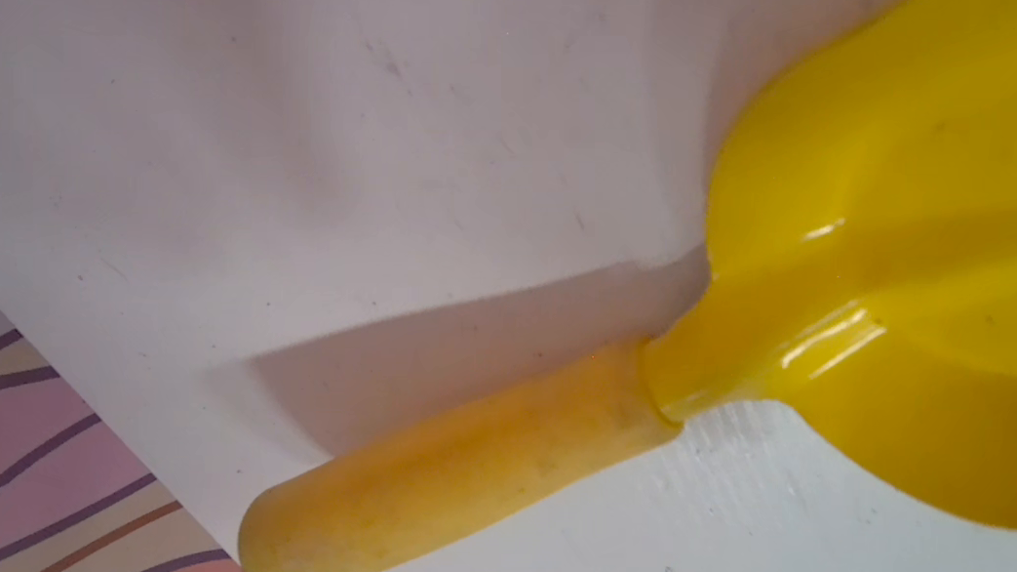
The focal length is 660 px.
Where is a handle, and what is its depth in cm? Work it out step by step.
Location: (457, 464)
Edges: (430, 418), (479, 532)
Apparent span = √((479 − 430)² + (532 − 418)²) = 124 px
Actual span ≈ 2.2 cm
Distance = focal length × actual span ÷ apparent span = 660 × 2.2 ÷ 124 = 11.7 cm
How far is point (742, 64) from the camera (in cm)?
8.3
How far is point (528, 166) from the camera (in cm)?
10.2
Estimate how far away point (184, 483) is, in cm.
20.5
